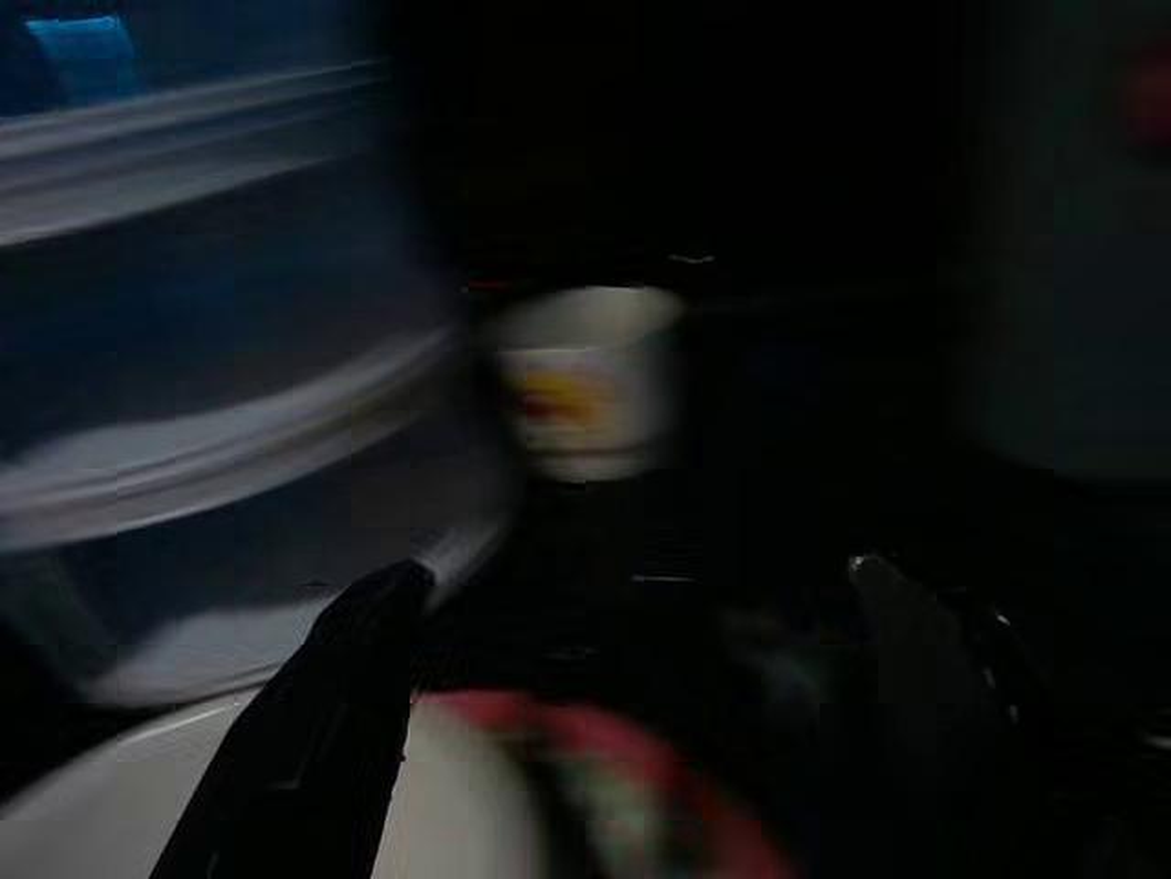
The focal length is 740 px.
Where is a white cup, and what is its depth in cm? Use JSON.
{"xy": [588, 358], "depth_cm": 36.1}
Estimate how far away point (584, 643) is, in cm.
29.8
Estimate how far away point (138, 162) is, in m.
0.22
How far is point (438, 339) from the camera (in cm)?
31.1
